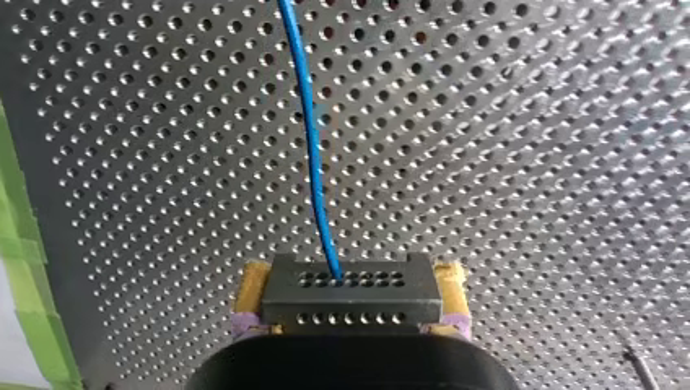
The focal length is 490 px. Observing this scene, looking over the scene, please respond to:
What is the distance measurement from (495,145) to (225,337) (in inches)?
12.32

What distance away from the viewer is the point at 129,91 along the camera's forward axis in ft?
1.140

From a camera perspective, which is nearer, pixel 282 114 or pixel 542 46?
pixel 542 46

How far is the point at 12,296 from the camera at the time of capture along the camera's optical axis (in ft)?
1.529

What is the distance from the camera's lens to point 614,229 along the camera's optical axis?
37.1 centimetres

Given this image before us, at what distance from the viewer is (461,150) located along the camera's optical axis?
35.2 centimetres

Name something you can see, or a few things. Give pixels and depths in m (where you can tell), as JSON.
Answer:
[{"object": "blue cable", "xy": [311, 155]}, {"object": "black connector", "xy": [350, 290], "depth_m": 0.109}]

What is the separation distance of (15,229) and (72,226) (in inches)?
1.93

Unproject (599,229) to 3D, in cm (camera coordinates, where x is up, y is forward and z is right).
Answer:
(-1.6, 37.3, 19.2)

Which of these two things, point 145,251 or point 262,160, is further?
point 145,251

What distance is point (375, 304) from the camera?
0.105 metres

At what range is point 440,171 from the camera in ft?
1.177

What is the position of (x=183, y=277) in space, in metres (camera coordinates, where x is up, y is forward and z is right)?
(-0.062, 0.442, -0.148)

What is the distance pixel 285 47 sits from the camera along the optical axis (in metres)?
0.323

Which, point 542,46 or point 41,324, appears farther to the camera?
point 41,324

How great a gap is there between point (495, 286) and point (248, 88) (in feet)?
0.833

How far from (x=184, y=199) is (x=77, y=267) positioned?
13.6cm

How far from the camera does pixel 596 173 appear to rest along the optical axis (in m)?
0.346
